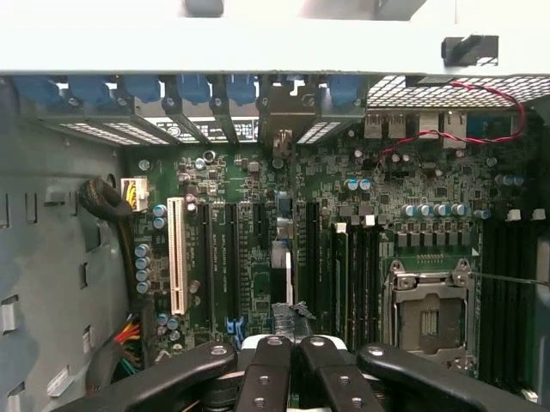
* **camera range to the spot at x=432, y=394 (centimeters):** 8.6
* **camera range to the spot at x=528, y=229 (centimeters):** 26.8
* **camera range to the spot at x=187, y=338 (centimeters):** 26.2
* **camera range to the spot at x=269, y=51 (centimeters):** 10.6
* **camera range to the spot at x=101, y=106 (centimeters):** 14.3
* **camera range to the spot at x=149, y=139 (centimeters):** 21.6
